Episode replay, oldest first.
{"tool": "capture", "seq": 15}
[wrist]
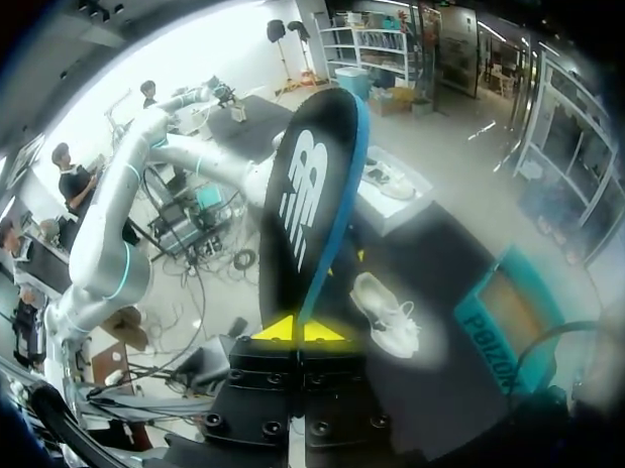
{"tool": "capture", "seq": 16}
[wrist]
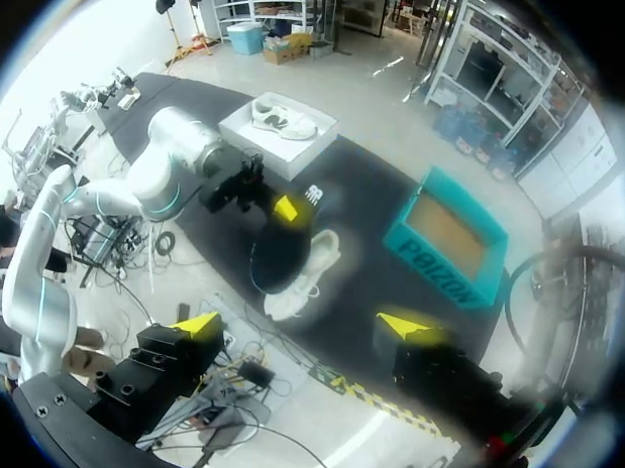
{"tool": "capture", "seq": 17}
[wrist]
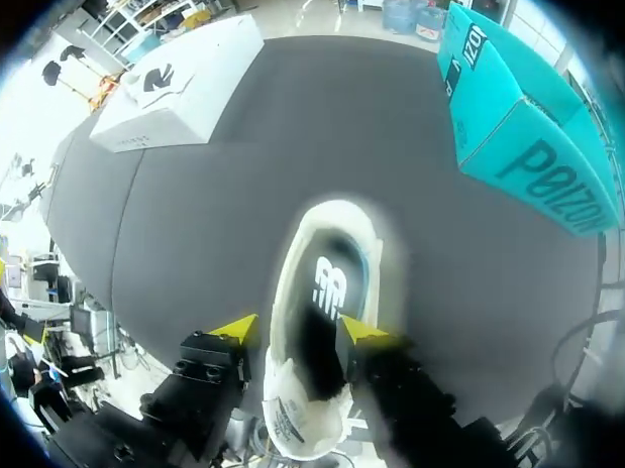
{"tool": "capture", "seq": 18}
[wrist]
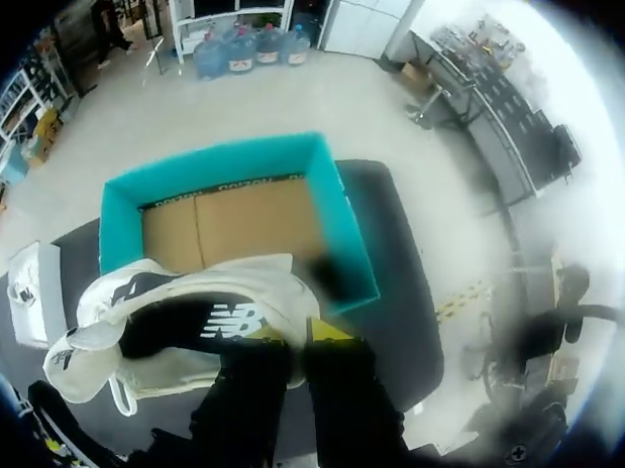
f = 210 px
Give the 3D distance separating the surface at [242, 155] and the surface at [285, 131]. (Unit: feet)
4.2ft
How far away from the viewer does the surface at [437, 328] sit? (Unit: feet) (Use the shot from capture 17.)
0.7ft
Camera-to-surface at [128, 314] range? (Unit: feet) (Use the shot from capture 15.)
4.4ft
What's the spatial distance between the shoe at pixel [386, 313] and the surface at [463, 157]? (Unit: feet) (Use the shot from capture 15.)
8.5ft
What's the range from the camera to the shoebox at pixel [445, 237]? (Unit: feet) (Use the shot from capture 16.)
2.2ft
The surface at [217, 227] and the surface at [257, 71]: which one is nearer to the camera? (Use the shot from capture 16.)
the surface at [217, 227]
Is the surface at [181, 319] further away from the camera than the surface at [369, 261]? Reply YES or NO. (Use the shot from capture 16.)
YES
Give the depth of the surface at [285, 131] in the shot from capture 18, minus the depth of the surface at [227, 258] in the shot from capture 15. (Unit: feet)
-1.1ft
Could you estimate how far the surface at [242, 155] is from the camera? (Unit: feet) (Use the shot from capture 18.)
1.1ft
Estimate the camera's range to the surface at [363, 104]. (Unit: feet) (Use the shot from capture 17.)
0.9ft
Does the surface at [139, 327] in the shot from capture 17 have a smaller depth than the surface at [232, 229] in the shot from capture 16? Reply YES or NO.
YES
